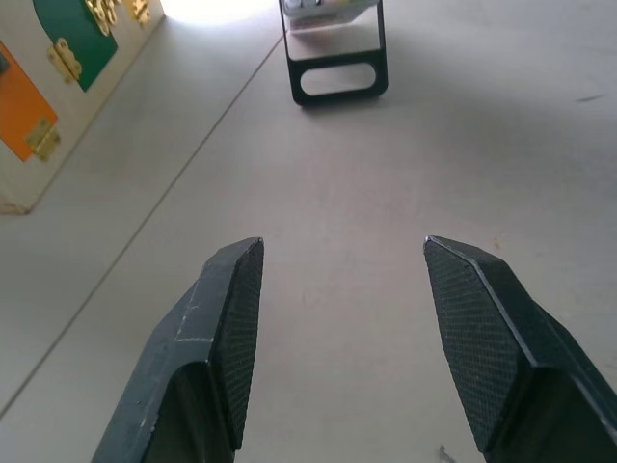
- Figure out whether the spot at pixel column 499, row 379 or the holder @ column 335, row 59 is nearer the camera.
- The spot at pixel column 499, row 379, it seems.
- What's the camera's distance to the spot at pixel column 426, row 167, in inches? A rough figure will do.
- The camera is 10 in from the spot at pixel column 426, row 167.
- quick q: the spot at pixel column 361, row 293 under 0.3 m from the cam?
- Yes.
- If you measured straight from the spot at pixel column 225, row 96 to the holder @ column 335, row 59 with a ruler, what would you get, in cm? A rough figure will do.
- Close to 10 cm.
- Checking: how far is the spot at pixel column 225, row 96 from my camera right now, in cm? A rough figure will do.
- 32 cm, roughly.
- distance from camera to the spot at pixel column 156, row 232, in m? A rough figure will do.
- The camera is 0.24 m from the spot at pixel column 156, row 232.
